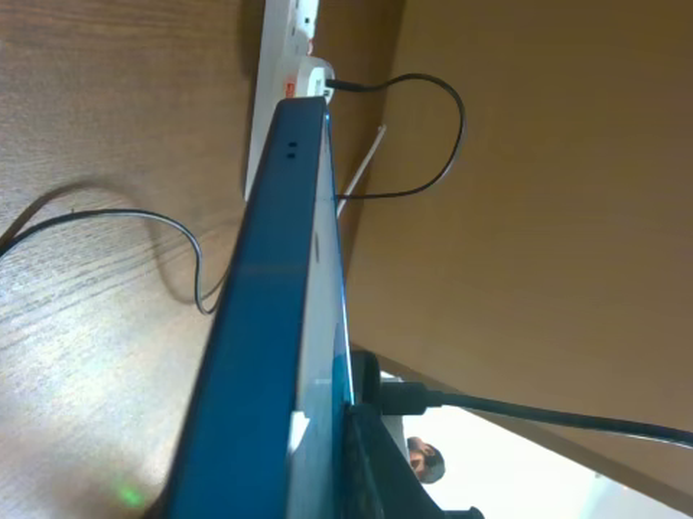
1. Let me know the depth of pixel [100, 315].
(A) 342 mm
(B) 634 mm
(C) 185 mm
(A)
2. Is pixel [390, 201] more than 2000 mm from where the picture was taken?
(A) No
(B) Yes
(A)
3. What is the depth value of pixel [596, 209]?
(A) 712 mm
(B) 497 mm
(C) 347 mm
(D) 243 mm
(A)
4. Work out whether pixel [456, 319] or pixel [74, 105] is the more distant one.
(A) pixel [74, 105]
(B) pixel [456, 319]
(B)
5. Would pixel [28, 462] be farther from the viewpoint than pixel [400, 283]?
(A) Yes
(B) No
(B)
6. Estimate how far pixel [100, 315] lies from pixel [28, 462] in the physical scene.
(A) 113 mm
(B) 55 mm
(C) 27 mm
(A)
